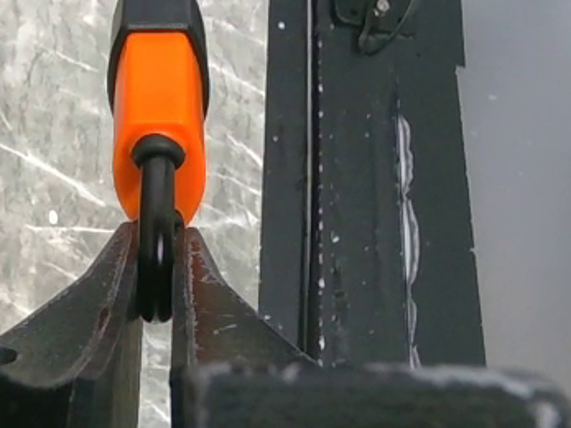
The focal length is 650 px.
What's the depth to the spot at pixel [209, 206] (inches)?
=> Estimated at 16.5 in.
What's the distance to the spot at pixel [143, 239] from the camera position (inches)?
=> About 4.7 in.
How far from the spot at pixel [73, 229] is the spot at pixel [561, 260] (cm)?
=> Roughly 34.9 cm.
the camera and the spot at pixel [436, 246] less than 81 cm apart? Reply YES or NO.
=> YES
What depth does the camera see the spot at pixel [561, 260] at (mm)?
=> Roughly 502 mm from the viewpoint.
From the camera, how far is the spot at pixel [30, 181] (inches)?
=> 15.0 in or so.
